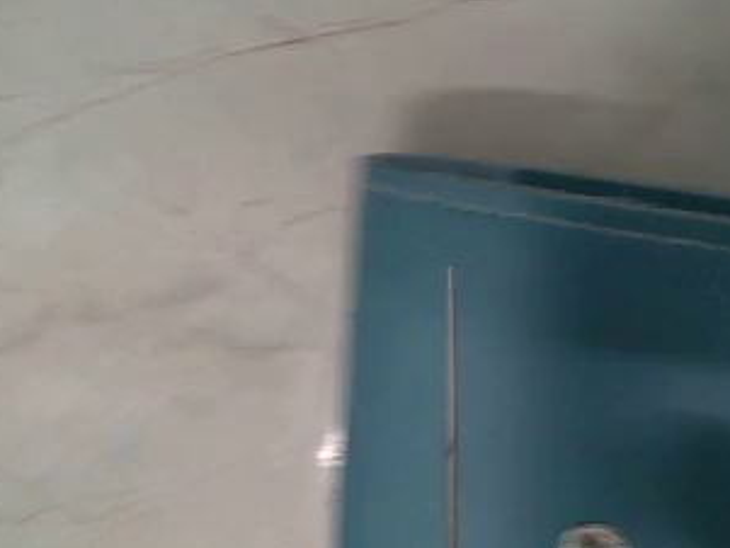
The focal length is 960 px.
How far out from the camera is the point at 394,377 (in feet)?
0.496

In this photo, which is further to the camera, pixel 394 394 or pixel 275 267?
pixel 275 267

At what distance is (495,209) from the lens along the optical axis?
0.443 ft

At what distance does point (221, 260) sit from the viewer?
0.583ft

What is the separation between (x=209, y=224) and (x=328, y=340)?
30 mm

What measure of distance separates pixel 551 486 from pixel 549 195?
0.044 meters

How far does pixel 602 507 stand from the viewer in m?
0.137

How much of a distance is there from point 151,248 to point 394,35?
0.206 feet

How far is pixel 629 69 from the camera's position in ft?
0.456

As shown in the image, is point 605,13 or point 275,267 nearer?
point 605,13

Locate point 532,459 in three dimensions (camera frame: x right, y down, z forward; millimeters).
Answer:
(25, 28, 141)

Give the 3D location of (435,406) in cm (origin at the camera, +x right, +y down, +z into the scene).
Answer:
(1.1, 2.1, 14.7)

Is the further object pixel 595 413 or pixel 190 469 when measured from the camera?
pixel 190 469

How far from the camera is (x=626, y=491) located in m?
0.135

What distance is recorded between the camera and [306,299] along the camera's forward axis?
0.563 feet

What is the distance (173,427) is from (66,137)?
0.059 m

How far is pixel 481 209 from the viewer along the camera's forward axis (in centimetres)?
13.6

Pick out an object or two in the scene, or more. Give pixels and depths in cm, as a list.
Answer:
- holder (643,413): 13.2 cm
